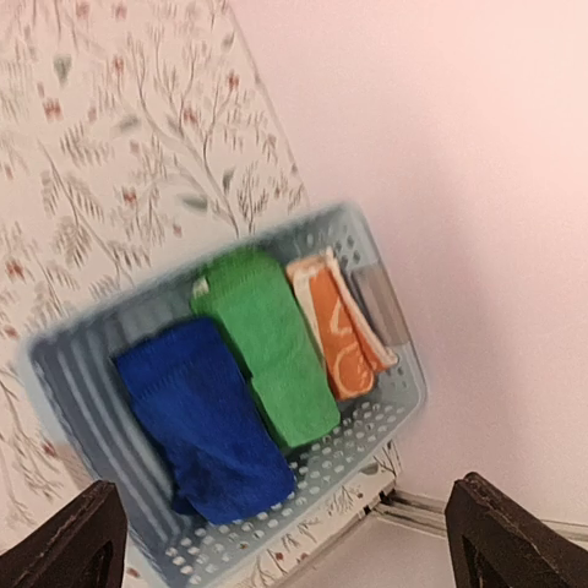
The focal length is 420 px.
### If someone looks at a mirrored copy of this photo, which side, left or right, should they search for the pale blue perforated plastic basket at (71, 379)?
Right.

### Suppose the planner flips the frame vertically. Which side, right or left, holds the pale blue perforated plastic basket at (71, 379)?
Left.

